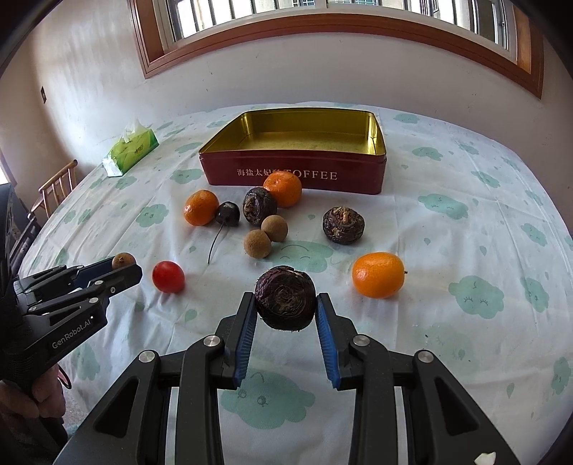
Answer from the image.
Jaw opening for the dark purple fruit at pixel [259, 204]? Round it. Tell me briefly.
The dark purple fruit at pixel [259, 204] measures 3 cm across.
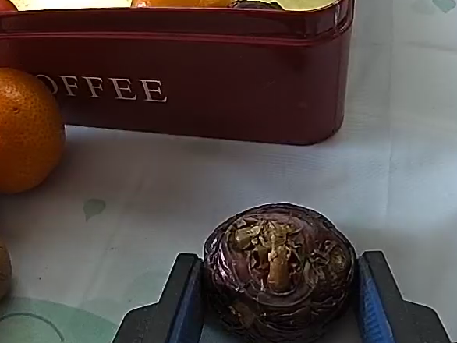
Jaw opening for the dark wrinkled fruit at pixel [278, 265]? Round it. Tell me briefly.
The dark wrinkled fruit at pixel [278, 265] measures 4 cm across.
